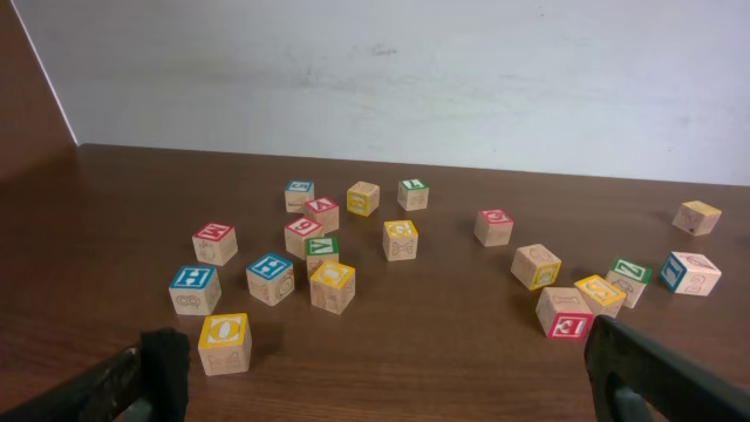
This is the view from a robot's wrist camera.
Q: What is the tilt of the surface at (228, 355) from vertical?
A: 1°
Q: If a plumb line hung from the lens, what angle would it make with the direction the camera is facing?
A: 60°
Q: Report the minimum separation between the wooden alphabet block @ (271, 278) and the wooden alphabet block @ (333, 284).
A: 2.3 centimetres
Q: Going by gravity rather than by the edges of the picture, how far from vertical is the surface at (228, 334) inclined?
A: 89°
